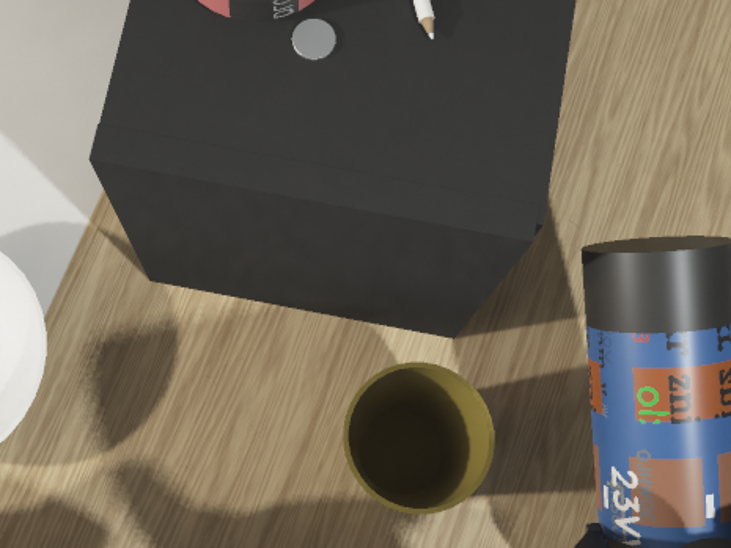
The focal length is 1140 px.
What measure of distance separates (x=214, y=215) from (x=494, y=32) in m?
0.163

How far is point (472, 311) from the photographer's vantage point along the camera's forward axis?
67.2 cm

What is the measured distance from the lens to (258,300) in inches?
29.55

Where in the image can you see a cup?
[418, 438]

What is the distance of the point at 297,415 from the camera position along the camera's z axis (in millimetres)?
738

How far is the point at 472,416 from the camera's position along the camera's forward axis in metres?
0.658

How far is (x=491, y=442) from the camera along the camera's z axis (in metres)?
0.634

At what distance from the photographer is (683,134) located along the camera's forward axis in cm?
80.3

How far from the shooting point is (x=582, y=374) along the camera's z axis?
75.8 centimetres

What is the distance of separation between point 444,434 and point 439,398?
0.149ft

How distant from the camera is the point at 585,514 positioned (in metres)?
0.737

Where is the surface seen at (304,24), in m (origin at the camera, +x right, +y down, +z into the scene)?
(-0.029, -0.118, 0.535)

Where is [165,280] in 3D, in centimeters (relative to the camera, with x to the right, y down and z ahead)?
(-13.1, 0.4, 74.0)

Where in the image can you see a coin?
(313, 40)
